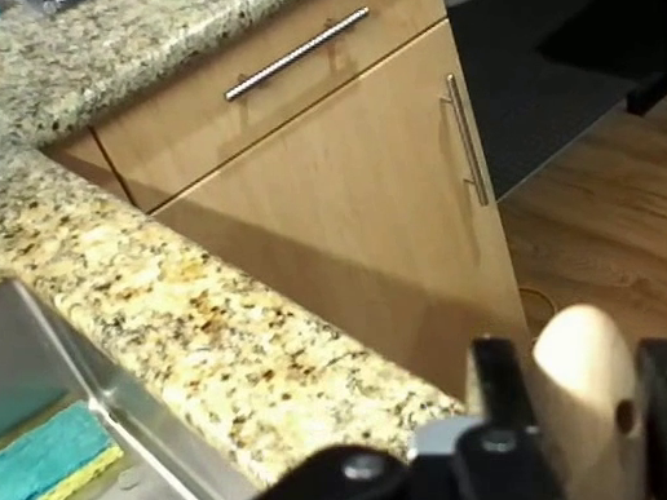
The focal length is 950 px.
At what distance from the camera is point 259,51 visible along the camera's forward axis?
3.398ft

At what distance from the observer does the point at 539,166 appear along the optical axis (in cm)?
203.7

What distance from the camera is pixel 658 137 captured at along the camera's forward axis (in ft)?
6.51

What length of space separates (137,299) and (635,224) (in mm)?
1386

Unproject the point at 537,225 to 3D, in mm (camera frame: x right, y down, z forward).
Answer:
(413, -50, 1901)

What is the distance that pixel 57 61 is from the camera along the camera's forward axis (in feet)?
3.29

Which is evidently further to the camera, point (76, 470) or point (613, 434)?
point (76, 470)

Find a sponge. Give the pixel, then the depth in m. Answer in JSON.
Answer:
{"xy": [35, 472], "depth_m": 0.724}

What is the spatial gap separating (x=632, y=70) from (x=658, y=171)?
397mm

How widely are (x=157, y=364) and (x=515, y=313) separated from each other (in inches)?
39.11

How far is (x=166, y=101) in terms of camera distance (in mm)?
995

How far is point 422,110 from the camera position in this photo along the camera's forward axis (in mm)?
1198

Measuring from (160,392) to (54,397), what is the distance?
0.28m

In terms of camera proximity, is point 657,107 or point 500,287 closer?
point 500,287

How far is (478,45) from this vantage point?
8.340 ft

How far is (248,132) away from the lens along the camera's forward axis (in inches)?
41.99

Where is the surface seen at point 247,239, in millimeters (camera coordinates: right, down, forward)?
(-98, -11, 1118)
